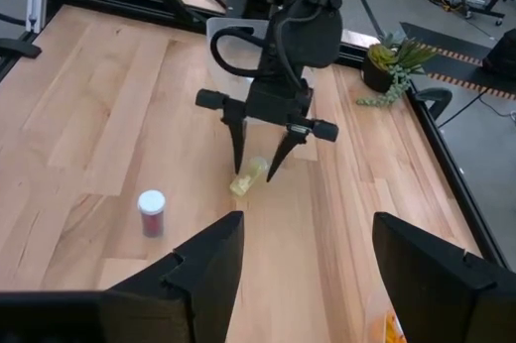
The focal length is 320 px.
If the hand keeps moving straight where it points, how far until the fingertips are level with the white cap?

roughly 20.1 cm

Where is the white cap left-right relative to the gripper fingers, and how far?

left 14.6 cm

